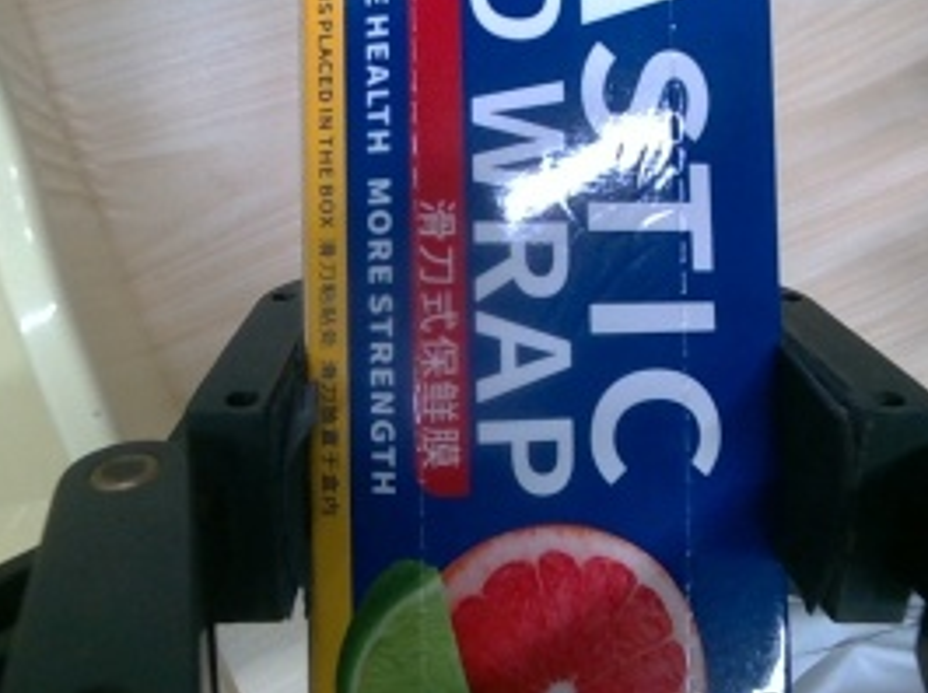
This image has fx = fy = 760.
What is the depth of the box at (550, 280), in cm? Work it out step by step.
Actual span ≈ 5.3 cm
Opposite edges: (305, 284), (774, 278)
Span in the image = √((774 − 305)² + (284 − 278)²) = 469 px
Depth = focal length × actual span ÷ span in the image = 760 × 5.3 ÷ 469 = 8.6 cm
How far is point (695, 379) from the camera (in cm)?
8.5
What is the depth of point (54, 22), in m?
0.280
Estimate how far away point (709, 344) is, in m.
0.085
